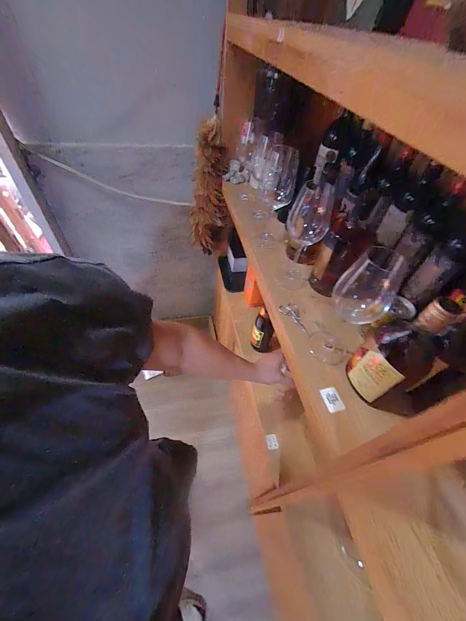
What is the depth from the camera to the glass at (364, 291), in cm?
42.8
